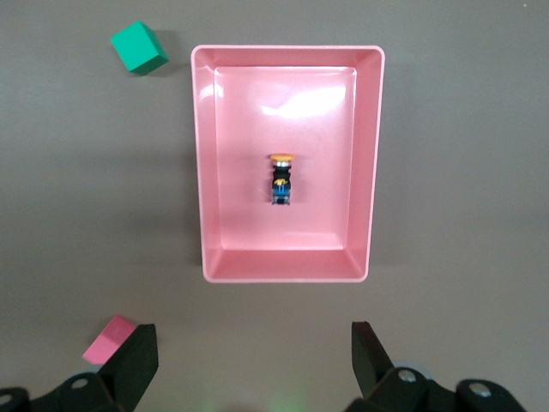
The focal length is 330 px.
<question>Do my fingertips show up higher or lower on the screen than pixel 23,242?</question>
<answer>lower</answer>
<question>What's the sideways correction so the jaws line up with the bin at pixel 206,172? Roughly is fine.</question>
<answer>3 inches to the left</answer>
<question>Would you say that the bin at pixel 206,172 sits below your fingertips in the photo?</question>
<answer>no</answer>
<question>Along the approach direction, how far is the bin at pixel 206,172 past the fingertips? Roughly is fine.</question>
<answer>13 inches</answer>
